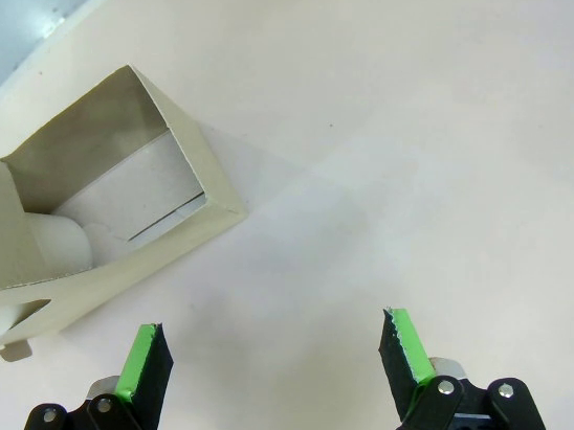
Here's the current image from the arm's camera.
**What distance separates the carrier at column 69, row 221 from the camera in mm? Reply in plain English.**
244 mm or so.

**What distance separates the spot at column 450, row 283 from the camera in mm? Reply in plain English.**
226 mm or so.

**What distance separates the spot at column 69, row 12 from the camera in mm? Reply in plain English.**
280 mm or so.

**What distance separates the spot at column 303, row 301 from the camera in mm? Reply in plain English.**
234 mm or so.

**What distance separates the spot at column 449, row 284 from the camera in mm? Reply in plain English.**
226 mm or so.

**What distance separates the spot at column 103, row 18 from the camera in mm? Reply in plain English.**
274 mm or so.

